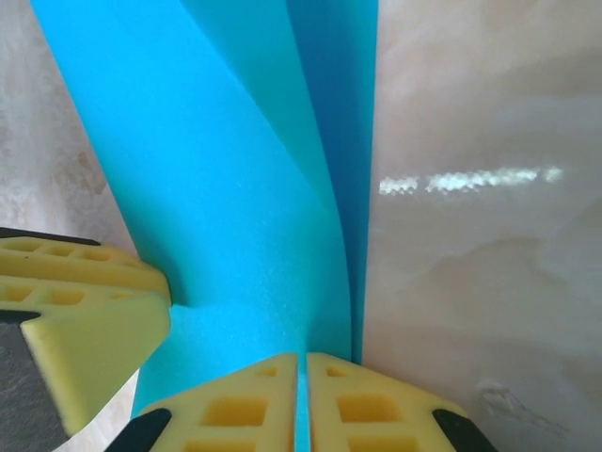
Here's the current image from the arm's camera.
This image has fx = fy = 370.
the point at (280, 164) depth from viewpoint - 9.0 centimeters
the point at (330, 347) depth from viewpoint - 9.0 centimeters
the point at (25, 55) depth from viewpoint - 18.6 centimeters
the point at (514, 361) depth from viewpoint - 6.5 centimeters
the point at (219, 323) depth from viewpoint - 11.8 centimeters
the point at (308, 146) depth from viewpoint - 8.4 centimeters
